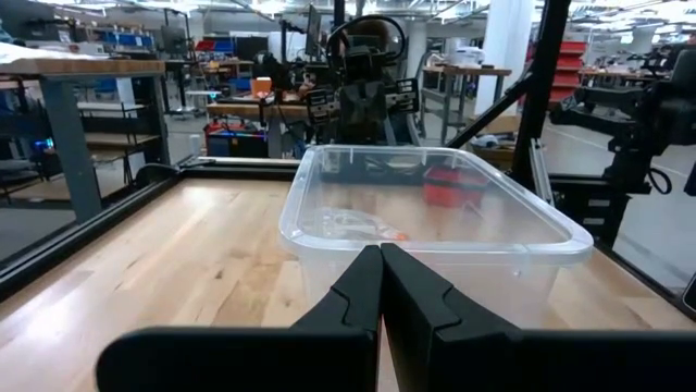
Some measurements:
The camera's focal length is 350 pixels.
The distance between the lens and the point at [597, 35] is 458.6 centimetres.
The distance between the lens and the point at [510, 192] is 29.8 centimetres.
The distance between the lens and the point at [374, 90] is 55.4 centimetres.
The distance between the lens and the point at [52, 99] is 121.3 centimetres.
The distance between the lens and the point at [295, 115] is 226.1 centimetres.
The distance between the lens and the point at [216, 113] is 227.7 centimetres.
